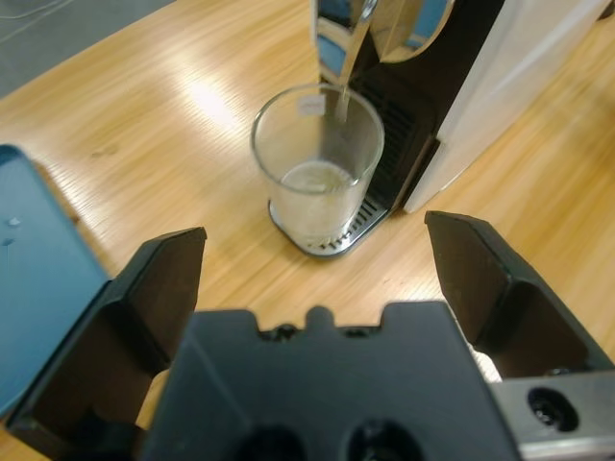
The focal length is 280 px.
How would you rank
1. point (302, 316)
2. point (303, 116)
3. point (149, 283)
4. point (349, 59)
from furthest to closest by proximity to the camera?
1. point (302, 316)
2. point (303, 116)
3. point (349, 59)
4. point (149, 283)

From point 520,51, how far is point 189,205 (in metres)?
0.251

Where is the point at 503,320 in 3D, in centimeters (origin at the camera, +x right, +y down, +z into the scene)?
(5.2, 2.0, 7.8)

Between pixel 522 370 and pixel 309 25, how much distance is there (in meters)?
0.412

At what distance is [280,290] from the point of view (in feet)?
0.766

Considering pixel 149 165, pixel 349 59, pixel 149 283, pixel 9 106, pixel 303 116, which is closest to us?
pixel 149 283

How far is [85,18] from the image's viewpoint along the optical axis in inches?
59.04

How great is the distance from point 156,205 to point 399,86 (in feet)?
0.740

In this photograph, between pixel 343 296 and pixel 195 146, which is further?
pixel 195 146

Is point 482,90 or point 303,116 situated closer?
point 482,90

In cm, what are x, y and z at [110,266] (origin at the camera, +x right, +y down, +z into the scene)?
(-17.1, 1.5, 24.0)

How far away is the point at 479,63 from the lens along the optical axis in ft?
0.361

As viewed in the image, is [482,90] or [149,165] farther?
[149,165]

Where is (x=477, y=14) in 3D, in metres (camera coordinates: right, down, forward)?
(0.057, -0.081, 0.097)

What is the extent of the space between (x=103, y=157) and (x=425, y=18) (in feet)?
1.002

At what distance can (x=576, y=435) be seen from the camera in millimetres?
42

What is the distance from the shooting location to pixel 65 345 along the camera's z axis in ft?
0.198

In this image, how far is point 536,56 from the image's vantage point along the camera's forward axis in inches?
5.80

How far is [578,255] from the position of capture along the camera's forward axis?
24.3cm

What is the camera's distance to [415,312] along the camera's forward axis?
5.6 centimetres

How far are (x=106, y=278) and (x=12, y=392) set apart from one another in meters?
0.104

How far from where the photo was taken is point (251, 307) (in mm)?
228

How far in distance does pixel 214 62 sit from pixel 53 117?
18.3 cm
